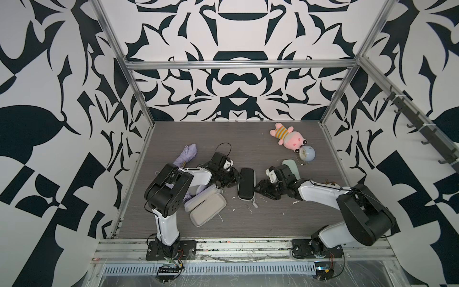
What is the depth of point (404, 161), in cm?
70.0
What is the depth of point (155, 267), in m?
0.71
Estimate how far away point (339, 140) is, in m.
1.12
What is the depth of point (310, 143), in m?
1.13
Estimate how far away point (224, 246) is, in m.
0.77
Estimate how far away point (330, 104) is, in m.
1.15
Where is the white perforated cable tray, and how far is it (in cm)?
(250, 268), 71.4 cm
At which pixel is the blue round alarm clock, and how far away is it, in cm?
(307, 153), 97.4 cm
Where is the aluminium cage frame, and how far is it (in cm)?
(359, 61), 90.6 cm
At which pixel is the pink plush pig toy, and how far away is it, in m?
(293, 140), 1.048 m
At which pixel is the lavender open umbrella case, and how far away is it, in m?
(212, 206), 0.858 m
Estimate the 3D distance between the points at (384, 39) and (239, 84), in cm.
68.4
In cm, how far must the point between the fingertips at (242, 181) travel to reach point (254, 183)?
6.2
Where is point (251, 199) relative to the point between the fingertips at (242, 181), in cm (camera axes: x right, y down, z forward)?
4.0, 6.9, -6.5
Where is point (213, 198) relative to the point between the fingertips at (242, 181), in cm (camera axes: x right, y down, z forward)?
-14.1, 7.2, -4.5
